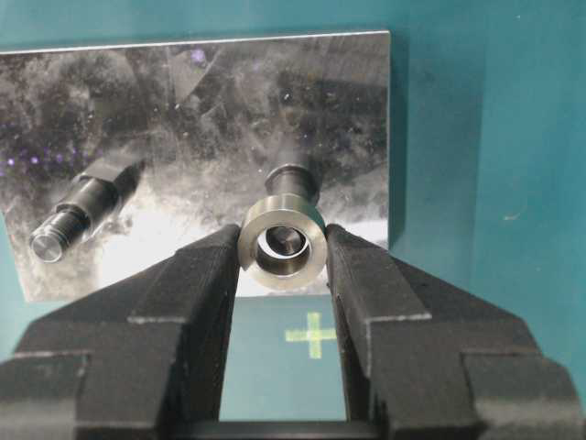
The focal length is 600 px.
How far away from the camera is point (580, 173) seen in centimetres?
23.7

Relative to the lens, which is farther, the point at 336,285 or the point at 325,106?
the point at 325,106

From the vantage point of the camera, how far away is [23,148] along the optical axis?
0.216 m

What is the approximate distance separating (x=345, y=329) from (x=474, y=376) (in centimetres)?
5.2

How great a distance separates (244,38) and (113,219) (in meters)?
0.085

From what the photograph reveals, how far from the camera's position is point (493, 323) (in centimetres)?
8.7

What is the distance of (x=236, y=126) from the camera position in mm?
210

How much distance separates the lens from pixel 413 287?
0.103 metres

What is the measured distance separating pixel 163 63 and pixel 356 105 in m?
0.068

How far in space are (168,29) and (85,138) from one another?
0.168 feet

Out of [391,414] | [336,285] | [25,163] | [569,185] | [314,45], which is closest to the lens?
[391,414]

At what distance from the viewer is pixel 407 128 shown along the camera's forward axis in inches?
9.12

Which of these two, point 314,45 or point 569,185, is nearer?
point 314,45

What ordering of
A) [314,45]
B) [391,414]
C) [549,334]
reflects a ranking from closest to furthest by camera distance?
[391,414] < [314,45] < [549,334]

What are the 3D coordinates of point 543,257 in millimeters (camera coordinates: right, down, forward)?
(109, 12, 253)

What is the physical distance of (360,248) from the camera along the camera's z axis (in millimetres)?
126

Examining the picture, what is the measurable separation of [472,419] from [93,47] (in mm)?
176

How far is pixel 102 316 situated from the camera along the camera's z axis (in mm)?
90

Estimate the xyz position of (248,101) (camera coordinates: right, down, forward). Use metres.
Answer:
(-0.014, -0.045, 0.206)

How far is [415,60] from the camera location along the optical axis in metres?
0.221

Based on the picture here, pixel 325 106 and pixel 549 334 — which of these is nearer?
pixel 325 106

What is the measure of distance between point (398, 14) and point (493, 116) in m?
0.054

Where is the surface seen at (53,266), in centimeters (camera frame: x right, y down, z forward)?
(-9.4, 1.4, 23.5)
